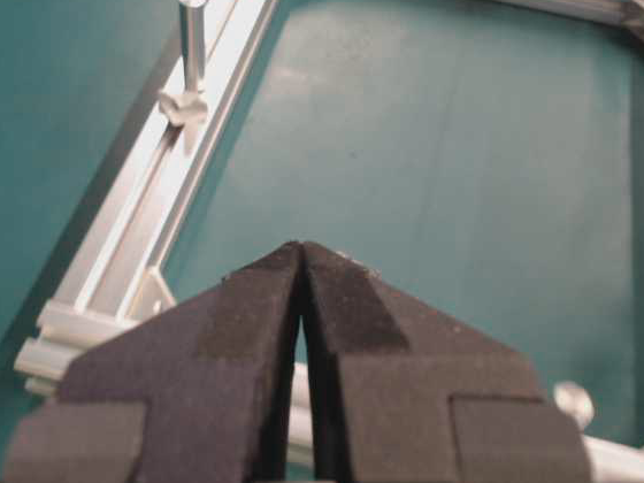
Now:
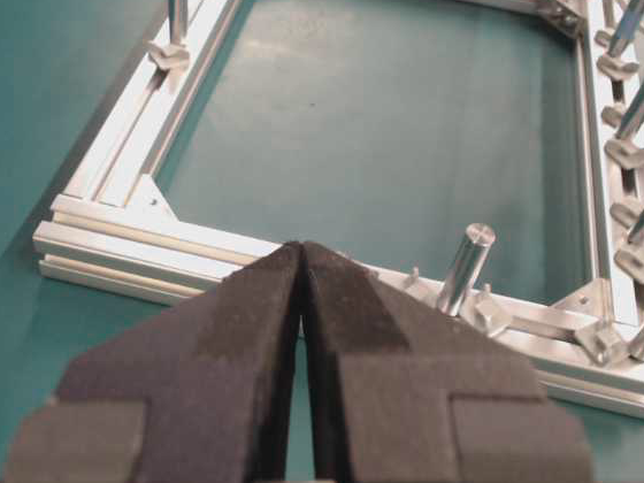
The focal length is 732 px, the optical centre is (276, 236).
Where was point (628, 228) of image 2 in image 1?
out of view
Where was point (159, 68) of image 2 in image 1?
[171, 123]
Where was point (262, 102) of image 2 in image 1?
[295, 153]
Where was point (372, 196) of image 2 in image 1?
[425, 281]
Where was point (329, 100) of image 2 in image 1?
[375, 148]
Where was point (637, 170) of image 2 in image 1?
out of view
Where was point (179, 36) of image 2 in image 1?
[196, 80]
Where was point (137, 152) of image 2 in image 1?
[143, 237]
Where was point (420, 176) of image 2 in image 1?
[484, 252]
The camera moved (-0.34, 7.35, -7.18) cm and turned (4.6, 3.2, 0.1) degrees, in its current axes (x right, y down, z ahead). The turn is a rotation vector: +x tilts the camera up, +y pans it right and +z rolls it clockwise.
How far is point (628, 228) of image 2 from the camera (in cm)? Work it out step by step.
In image 1: out of view, so can't triangulate
Depth ≈ 38.3 cm
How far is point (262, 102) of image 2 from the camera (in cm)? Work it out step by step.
In image 1: (295, 153)
Lens distortion: small
Corrected for the turn = (295, 153) rotated by (-4.6, -3.2, -0.1) degrees = (254, 212)
Parallax in y = 212 - 102 = 110 px
Pixels from centre = 212 - 236 = -24 px
Depth = (focal length · move down - pixels from centre · move ahead) / parallax = (732 · 7.35 - (-24) · (-7.18)) / 110 = (5380.2 - 172.32) / 110 = 5207.88 / 110 = 47.3 cm
